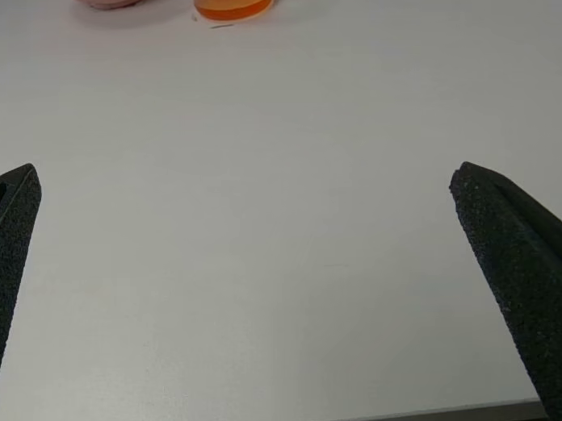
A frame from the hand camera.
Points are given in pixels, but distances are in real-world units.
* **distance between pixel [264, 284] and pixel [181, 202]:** 78 mm
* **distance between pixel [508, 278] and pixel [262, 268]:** 174 mm
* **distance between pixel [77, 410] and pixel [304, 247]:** 135 mm
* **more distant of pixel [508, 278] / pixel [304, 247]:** pixel [304, 247]
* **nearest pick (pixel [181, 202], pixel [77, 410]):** pixel [77, 410]
